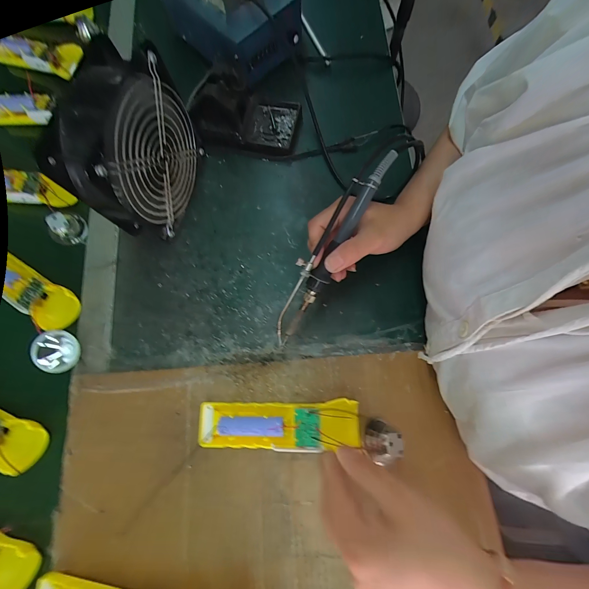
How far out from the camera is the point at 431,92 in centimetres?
104.3

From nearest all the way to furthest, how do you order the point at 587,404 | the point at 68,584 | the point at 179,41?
the point at 587,404
the point at 68,584
the point at 179,41

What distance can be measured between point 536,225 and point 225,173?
1.072ft

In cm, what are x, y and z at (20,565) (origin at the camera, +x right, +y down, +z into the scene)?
(-26.7, 26.3, 27.6)

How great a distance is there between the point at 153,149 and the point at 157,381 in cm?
24.0

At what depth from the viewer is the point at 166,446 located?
0.986 feet

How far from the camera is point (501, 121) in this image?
7.59 inches

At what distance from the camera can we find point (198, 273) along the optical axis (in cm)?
34.9

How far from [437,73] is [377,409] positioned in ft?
3.87

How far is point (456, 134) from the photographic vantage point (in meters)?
0.29

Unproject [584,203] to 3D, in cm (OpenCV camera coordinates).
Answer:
(16.3, -5.1, 16.0)

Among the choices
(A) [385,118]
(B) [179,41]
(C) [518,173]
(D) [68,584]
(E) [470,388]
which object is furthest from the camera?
(A) [385,118]

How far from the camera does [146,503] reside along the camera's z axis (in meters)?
0.29

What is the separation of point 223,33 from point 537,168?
0.32m

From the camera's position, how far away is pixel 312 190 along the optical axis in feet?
1.20

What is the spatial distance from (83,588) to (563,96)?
525mm

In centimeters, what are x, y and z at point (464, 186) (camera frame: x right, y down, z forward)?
(14.3, -9.1, 23.9)

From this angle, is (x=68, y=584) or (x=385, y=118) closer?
(x=68, y=584)

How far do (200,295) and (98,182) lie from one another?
0.500ft

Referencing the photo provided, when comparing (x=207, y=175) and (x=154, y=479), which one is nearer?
(x=154, y=479)

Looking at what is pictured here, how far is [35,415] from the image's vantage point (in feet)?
1.10

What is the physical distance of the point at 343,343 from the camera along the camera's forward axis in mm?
326
